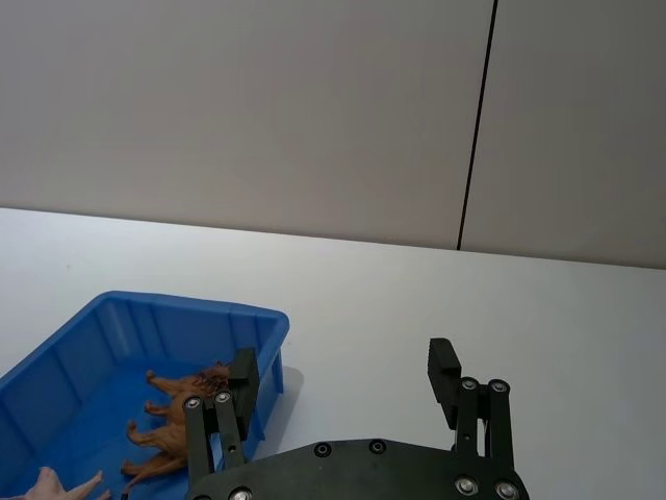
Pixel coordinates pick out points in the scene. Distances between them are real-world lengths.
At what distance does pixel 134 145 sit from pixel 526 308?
1.855 feet

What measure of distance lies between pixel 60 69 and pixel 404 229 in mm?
521

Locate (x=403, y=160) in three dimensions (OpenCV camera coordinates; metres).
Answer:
(0.091, -0.114, 0.519)

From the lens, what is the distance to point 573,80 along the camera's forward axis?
1.412 ft

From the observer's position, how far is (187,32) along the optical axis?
50.3 cm

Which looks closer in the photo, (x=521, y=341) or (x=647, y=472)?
(x=647, y=472)

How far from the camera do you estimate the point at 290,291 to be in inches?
19.17

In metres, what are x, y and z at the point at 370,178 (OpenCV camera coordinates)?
(0.053, -0.095, 0.542)

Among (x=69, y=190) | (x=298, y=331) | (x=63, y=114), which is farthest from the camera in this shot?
(x=69, y=190)

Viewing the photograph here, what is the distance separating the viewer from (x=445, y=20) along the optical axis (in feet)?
1.42

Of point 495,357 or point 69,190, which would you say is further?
point 69,190

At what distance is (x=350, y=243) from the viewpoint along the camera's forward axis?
57.7 centimetres

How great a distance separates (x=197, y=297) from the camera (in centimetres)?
47.9

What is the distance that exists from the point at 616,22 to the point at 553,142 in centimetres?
12.3

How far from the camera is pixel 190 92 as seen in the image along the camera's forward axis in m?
0.54

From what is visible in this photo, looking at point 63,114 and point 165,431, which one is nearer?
point 165,431

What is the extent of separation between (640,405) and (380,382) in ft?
0.70

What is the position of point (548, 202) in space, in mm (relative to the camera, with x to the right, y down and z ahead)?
(268, -59, 501)

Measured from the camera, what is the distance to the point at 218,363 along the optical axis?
359 mm

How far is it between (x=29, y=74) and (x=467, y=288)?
2.167ft

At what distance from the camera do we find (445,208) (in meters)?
0.54

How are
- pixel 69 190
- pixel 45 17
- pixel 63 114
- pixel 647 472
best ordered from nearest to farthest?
1. pixel 647 472
2. pixel 45 17
3. pixel 63 114
4. pixel 69 190

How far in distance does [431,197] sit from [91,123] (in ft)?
1.63
